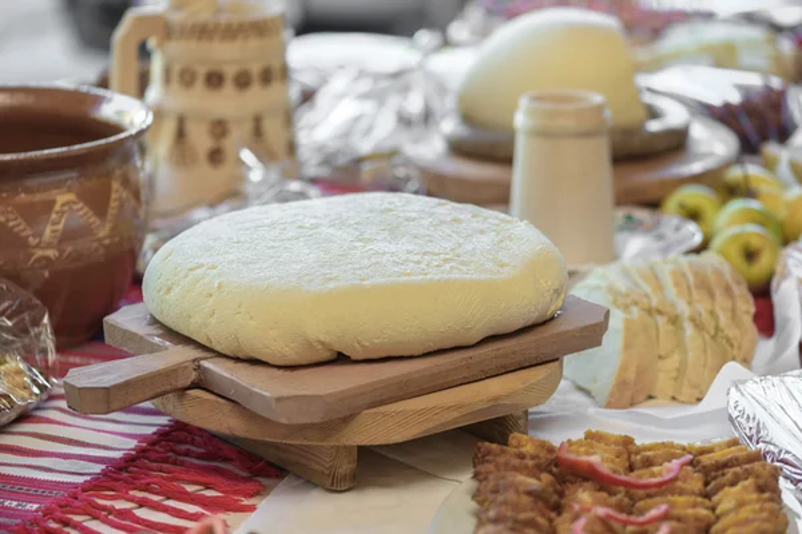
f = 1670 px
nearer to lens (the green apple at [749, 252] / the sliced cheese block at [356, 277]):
The sliced cheese block.
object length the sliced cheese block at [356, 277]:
0.3 m.
